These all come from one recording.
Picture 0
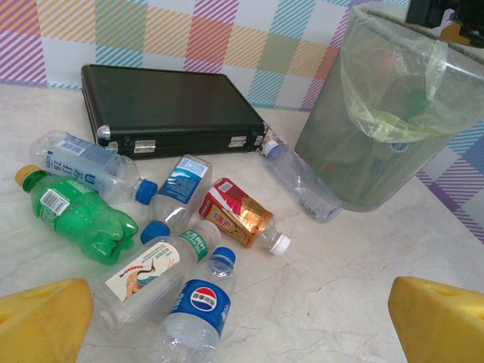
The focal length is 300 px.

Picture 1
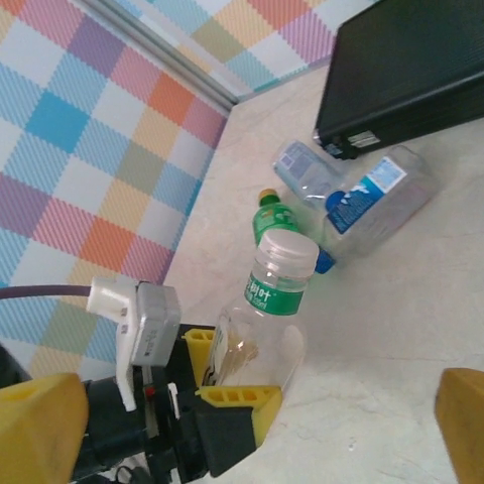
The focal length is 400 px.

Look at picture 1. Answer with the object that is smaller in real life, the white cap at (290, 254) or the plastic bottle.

white cap

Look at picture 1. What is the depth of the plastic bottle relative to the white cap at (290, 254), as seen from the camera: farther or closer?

farther

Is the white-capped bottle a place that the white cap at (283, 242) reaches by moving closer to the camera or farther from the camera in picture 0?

closer

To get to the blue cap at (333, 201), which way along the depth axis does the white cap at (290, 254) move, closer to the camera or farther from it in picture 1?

farther

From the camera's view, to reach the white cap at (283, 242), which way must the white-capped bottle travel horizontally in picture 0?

right

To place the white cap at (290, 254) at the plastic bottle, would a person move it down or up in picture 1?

up

